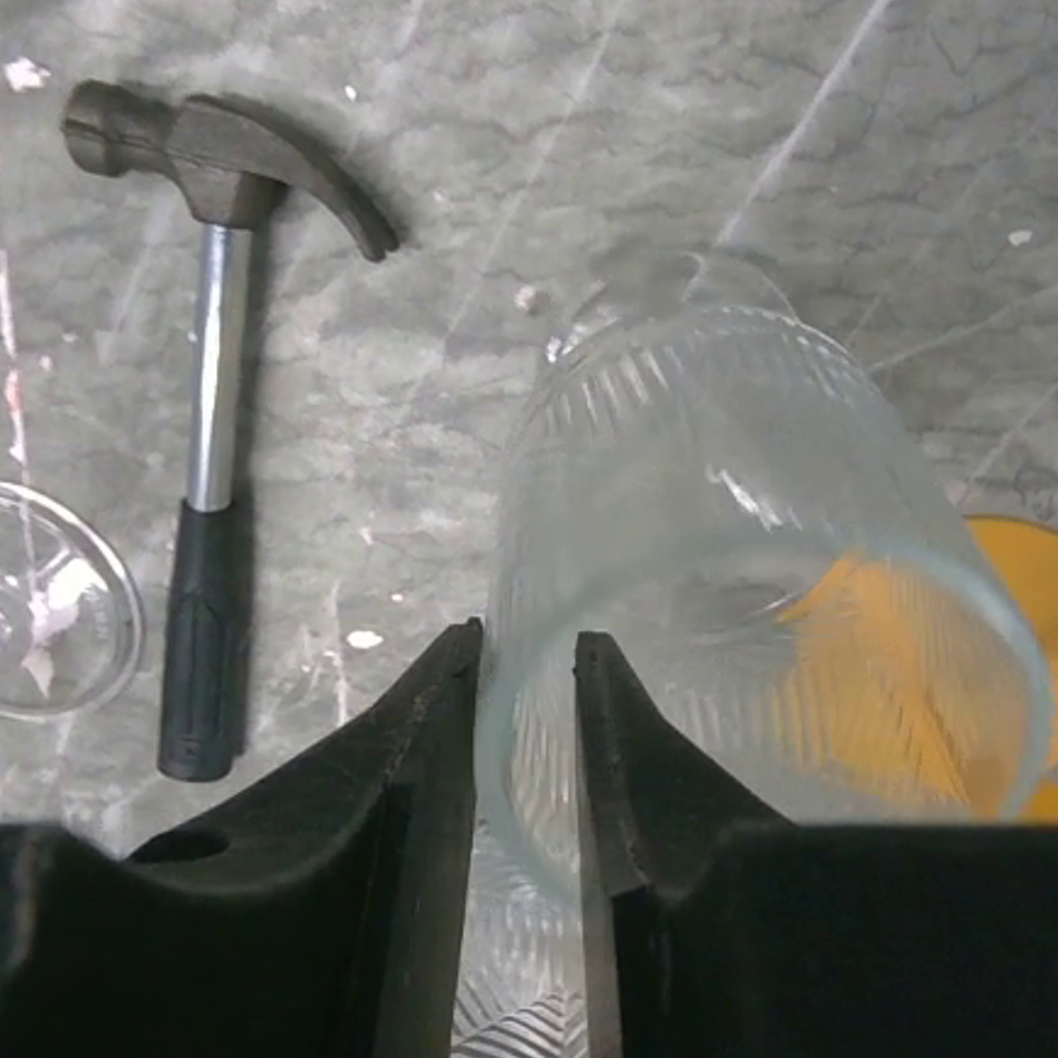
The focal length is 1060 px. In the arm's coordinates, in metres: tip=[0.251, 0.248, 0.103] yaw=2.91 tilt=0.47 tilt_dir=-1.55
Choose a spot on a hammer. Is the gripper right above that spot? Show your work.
Hammer: pixel (215, 142)
Where the gripper would land: (596, 432)
Error right in the picture: about -0.072 m
Error up in the picture: about 0.062 m
Picture right, in the arm's axes = (cos(yaw), sin(yaw)) = (cos(2.91), sin(2.91)) = (-0.973, 0.230)
Picture up, in the arm's axes = (-sin(yaw), cos(yaw)) = (-0.230, -0.973)
Move = error right * picture right + error up * picture up = -0.072 * (-0.973, 0.230) + 0.062 * (-0.230, -0.973) = (0.056, -0.077) m
Target = tip + move = (0.251, 0.248) + (0.056, -0.077) = (0.307, 0.171) m
Distance to move = sqrt(0.056^2 + (-0.077)^2) = 0.095 m
Lined up (within 0.02 m)? 0.095 >= 0.02, so no
